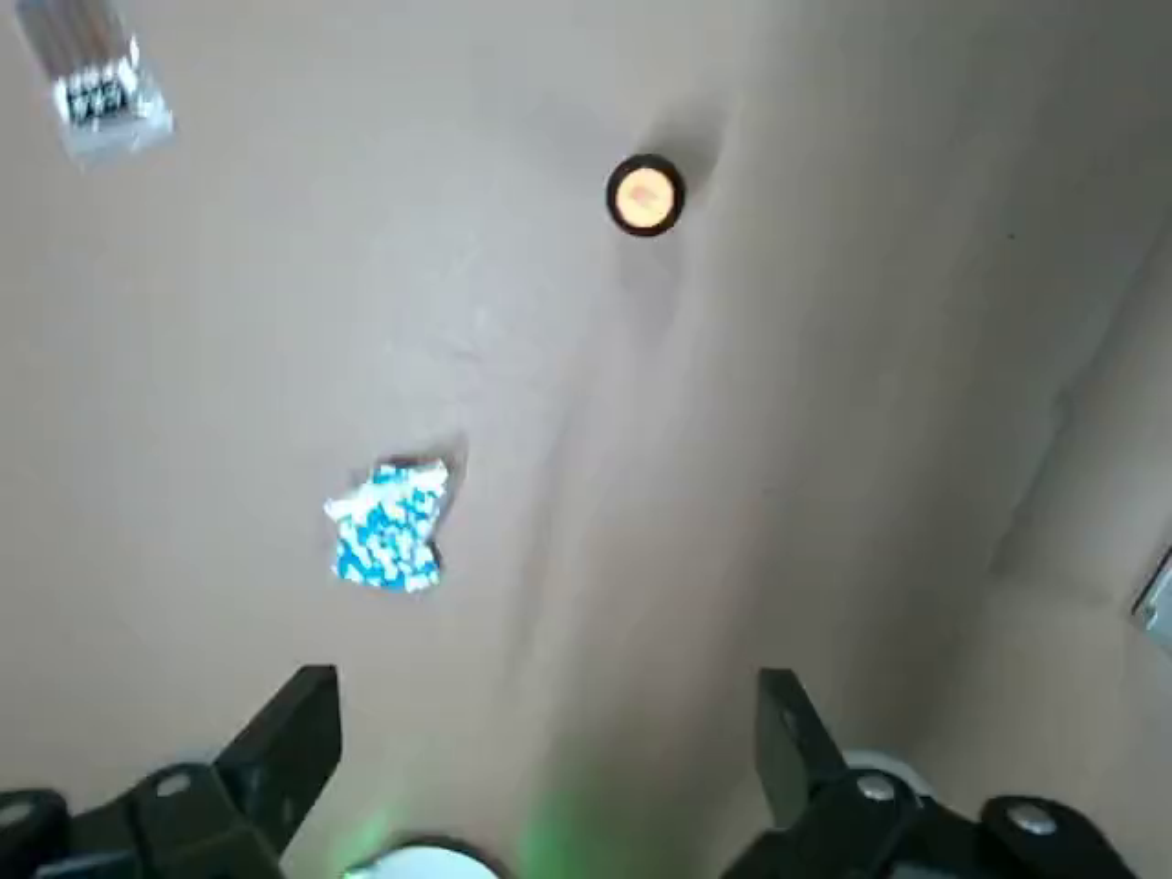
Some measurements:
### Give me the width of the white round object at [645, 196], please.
3.0 cm

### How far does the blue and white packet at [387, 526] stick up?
1.9 cm

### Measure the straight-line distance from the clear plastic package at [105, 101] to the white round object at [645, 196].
37.1 cm

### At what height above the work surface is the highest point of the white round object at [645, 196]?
9.4 cm

